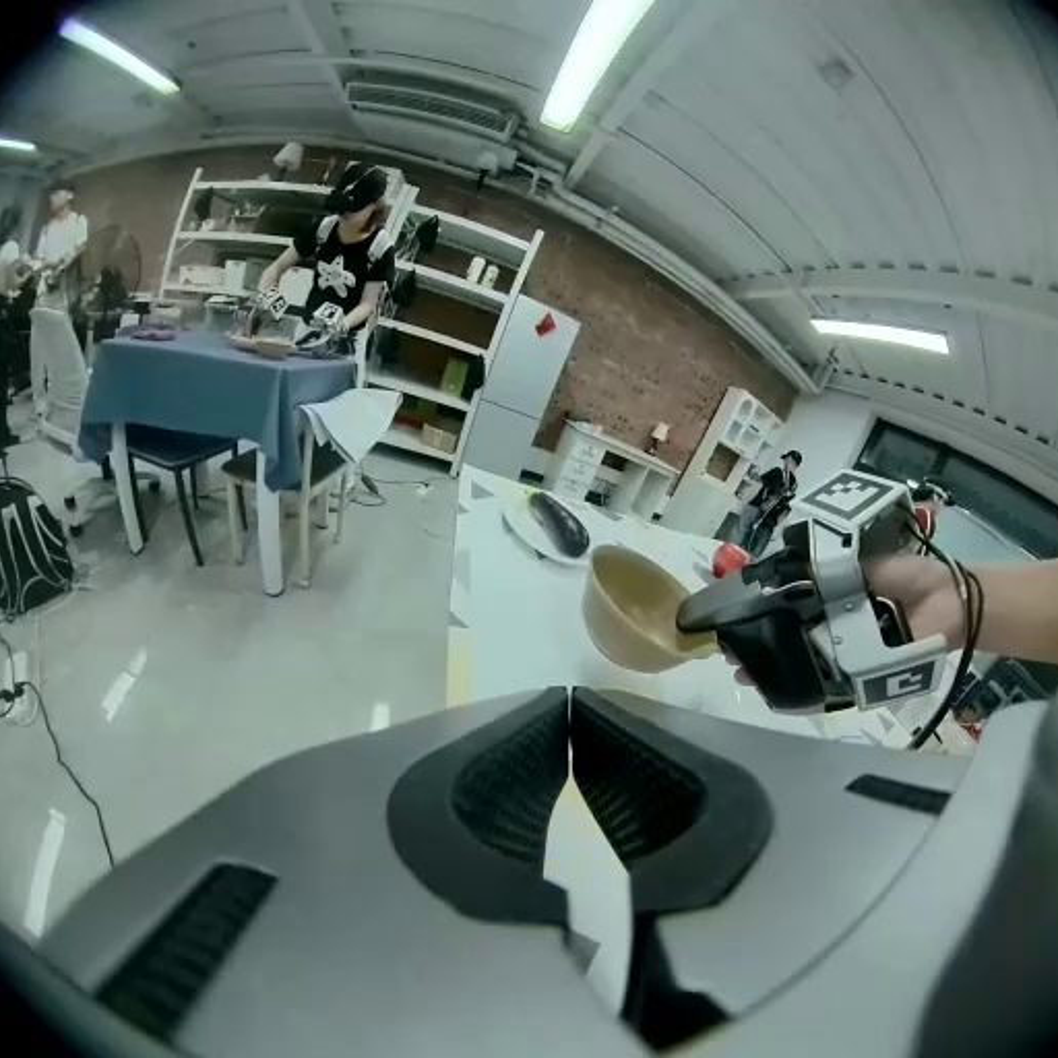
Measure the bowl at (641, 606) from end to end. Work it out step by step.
Real span ≈ 10.7 cm
Edge pixels: (601, 545), (669, 669)
Span in the image = √((669 − 601)² + (669 − 545)²) = 141 px
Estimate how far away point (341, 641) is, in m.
0.899
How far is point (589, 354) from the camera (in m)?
2.777
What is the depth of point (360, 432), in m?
0.850
